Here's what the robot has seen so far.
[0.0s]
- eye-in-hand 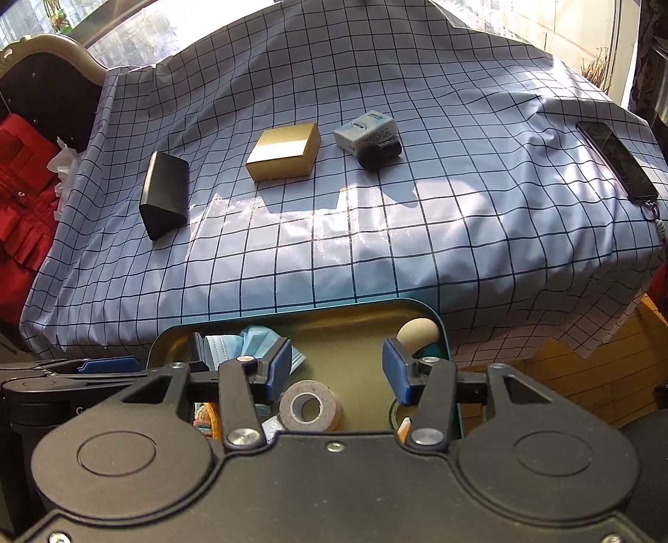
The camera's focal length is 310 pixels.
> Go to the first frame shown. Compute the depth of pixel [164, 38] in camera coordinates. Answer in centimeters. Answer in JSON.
{"result_cm": 66.4}
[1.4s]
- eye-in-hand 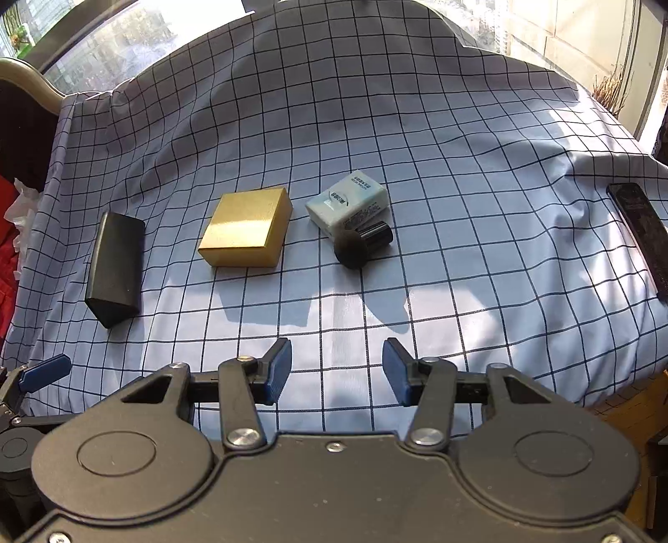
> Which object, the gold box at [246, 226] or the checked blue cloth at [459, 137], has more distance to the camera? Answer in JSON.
{"result": "checked blue cloth"}
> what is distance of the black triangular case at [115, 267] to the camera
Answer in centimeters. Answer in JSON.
{"result_cm": 32.5}
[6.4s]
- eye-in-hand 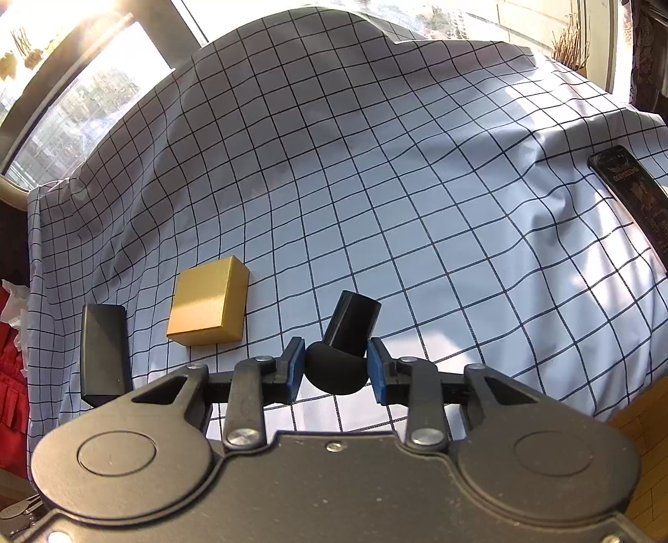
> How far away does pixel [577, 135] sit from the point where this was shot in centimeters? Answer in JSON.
{"result_cm": 24.0}
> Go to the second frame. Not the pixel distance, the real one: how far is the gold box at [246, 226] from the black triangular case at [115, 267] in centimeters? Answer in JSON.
{"result_cm": 19.2}
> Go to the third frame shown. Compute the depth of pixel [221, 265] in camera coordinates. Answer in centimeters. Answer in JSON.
{"result_cm": 31.9}
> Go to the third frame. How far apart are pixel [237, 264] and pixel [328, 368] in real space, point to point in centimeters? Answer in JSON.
{"result_cm": 22.4}
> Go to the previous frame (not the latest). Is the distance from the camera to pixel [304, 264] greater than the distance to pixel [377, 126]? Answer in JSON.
{"result": false}
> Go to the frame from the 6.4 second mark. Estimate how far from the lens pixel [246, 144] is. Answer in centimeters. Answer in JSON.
{"result_cm": 40.1}
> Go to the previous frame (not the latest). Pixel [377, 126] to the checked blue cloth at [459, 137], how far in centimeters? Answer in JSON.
{"result_cm": 11.7}
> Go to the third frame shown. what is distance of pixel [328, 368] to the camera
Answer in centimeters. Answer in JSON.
{"result_cm": 13.4}
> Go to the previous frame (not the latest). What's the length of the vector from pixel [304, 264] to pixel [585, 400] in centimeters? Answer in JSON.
{"result_cm": 30.9}
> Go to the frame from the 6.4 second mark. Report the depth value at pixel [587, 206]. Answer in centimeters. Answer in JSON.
{"result_cm": 23.2}
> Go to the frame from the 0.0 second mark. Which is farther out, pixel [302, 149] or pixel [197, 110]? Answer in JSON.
{"result": "pixel [197, 110]"}
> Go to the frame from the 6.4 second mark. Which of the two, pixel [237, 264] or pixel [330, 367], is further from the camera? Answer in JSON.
{"result": "pixel [237, 264]"}
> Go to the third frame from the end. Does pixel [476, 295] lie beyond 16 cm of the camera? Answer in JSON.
{"result": true}
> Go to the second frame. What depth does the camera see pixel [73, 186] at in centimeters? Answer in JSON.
{"result_cm": 44.5}
